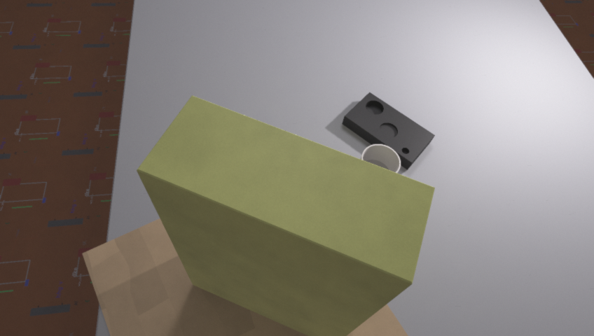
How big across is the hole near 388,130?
2.7 centimeters
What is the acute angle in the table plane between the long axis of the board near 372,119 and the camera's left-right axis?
40°
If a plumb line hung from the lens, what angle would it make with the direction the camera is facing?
32°
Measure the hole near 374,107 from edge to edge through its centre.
2.7 centimeters
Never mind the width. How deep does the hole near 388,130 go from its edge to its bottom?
0.4 centimeters
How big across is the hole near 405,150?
1.1 centimeters
